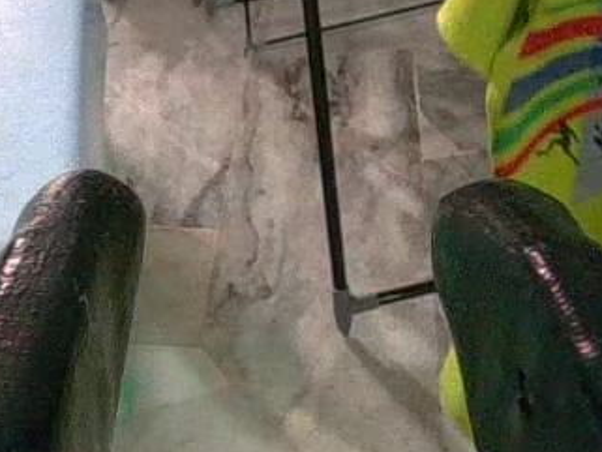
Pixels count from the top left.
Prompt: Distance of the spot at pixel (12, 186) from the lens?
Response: Depth: 168 mm.

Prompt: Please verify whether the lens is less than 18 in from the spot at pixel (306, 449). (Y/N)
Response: N.

